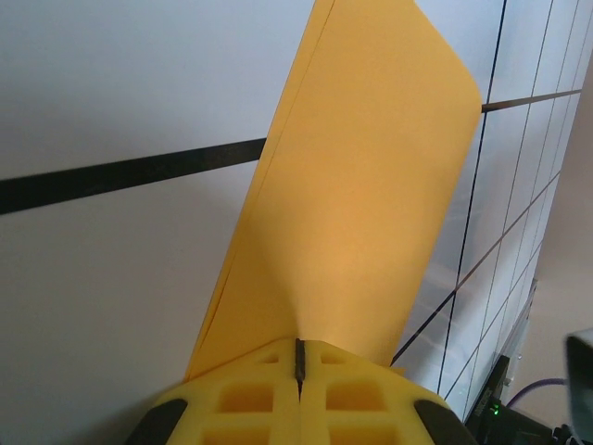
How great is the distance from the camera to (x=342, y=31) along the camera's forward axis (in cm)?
8.1

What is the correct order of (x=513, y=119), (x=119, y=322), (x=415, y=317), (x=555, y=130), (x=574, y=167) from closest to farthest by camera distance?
(x=119, y=322), (x=415, y=317), (x=513, y=119), (x=555, y=130), (x=574, y=167)

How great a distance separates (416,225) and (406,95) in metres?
0.05

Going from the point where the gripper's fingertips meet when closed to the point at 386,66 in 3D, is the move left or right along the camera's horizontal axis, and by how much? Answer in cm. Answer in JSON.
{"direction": "right", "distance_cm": 2.3}

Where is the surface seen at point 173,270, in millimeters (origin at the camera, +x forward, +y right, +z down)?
(63, -21, 8)

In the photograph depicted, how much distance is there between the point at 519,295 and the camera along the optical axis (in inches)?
18.04

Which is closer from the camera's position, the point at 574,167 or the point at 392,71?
the point at 392,71

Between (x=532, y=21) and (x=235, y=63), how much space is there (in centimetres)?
21.4

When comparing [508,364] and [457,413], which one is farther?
[508,364]

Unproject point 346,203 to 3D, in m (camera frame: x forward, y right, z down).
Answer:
(0.100, 0.014, -0.006)

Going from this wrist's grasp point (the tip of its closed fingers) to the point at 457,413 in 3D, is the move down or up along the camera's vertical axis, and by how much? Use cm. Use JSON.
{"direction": "down", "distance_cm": 13.2}

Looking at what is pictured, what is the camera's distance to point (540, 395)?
652 mm

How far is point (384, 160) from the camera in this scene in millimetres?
110

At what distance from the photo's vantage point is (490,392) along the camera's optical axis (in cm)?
40.6

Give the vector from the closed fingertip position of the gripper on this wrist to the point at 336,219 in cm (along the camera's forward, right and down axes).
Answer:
(0.4, 1.0, -3.6)

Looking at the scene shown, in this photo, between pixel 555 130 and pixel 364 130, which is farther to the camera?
pixel 555 130

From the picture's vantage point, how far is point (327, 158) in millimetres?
89

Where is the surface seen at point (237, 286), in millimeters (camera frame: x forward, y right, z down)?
(76, -12, 13)

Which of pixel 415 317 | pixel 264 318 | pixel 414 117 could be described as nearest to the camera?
pixel 264 318

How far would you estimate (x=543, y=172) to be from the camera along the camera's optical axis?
1.206 ft

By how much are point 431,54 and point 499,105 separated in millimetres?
98

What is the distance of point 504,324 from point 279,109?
441 mm

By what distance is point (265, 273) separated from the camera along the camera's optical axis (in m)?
0.08

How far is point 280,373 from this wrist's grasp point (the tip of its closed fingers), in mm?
21

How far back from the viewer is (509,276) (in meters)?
0.36
